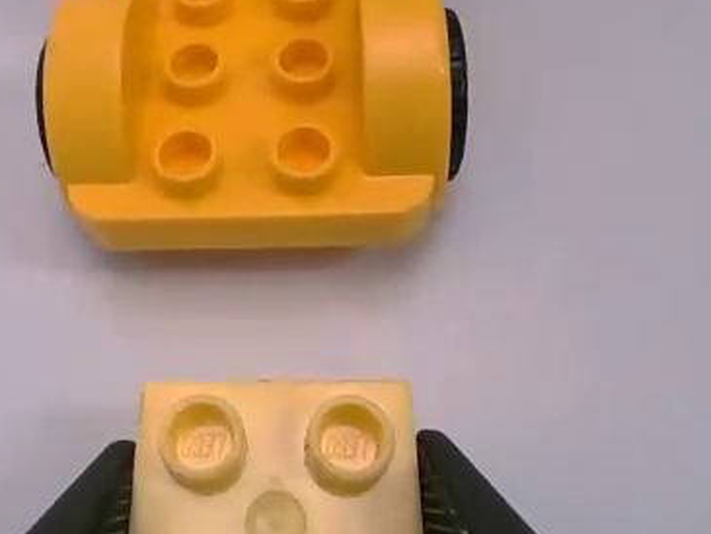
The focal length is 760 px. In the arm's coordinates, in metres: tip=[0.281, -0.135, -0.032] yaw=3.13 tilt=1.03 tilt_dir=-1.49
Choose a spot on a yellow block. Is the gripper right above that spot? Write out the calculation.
Yellow block: at (228, 108)
Where the gripper would land: (277, 478)
Error right in the image ~ -0.006 m
Error up in the image ~ 0.048 m
Image right, in the arm's axes = (cos(yaw), sin(yaw)) = (cos(3.13), sin(3.13)) = (-1.000, 0.012)
Image up, in the arm's axes = (-sin(yaw), cos(yaw)) = (-0.012, -1.000)
Move = error right * image right + error up * image up = -0.006 * (-1.000, 0.012) + 0.048 * (-0.012, -1.000) = (0.005, -0.048) m
New position = tip + move = (0.281, -0.135) + (0.005, -0.048) = (0.286, -0.183) m
Distance to move = sqrt(0.005**2 + (-0.048)**2) = 0.048 m
Lined up (within 0.02 m)? 0.048 >= 0.02, so no
